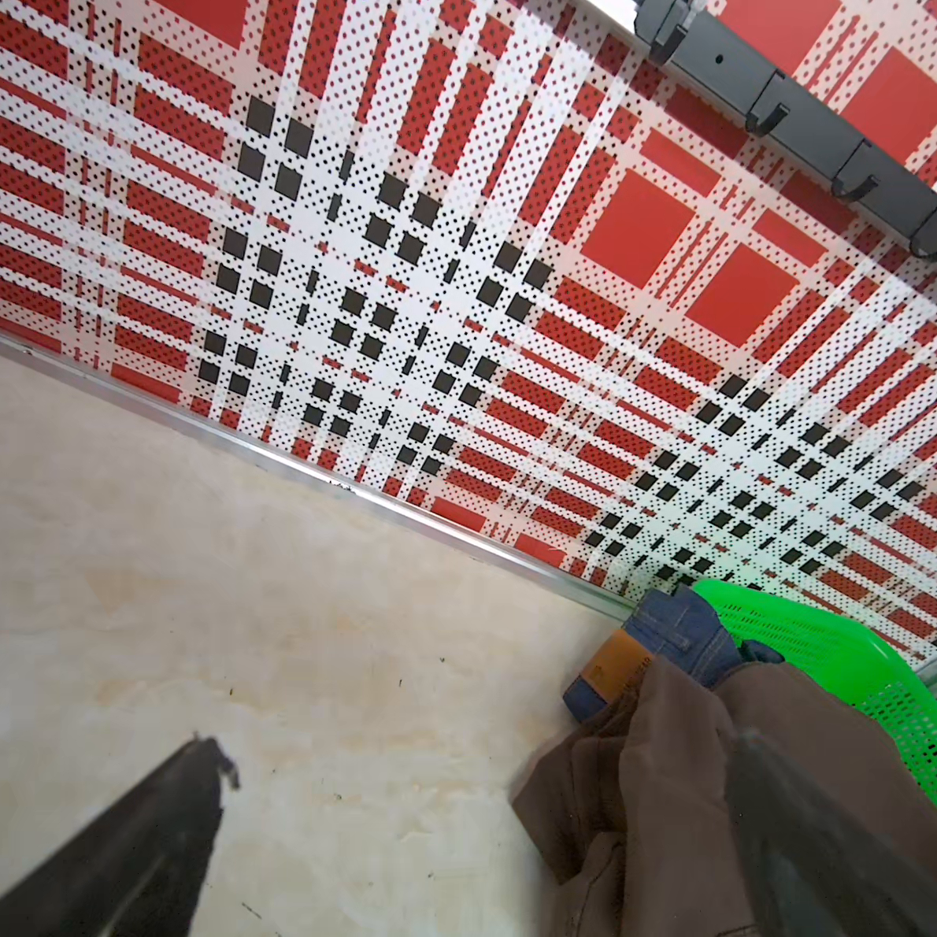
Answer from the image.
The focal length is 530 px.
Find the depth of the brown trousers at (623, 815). 0.352 metres
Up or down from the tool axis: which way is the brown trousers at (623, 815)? Down
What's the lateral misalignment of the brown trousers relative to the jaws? Right by 0.101 metres
